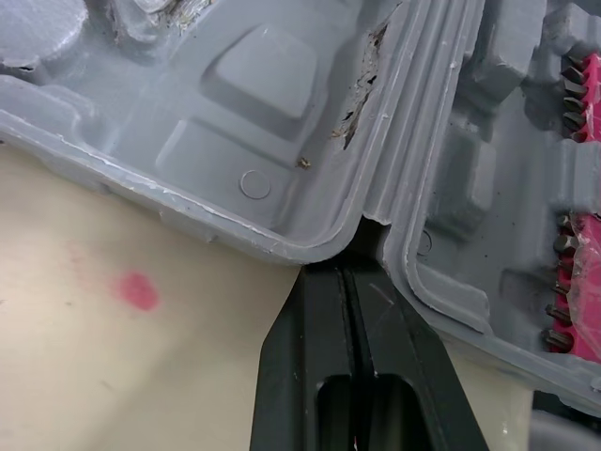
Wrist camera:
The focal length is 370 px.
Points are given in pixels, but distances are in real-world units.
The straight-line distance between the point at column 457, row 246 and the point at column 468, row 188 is 1.7 centimeters.
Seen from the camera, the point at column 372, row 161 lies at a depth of 8.7 centimeters.
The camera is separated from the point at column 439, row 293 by 8.3 centimeters.
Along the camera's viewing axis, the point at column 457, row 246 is 11.0 centimeters out.
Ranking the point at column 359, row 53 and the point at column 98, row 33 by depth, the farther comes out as the point at column 359, row 53.
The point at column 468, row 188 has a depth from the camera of 10.8 centimeters.
